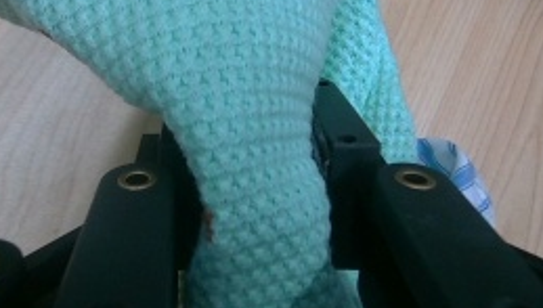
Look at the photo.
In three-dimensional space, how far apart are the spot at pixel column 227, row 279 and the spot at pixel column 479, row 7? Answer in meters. Roughly 0.180 meters
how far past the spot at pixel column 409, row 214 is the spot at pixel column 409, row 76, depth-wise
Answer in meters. Roughly 0.111 meters
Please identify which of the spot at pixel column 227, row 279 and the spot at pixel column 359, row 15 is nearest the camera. The spot at pixel column 227, row 279
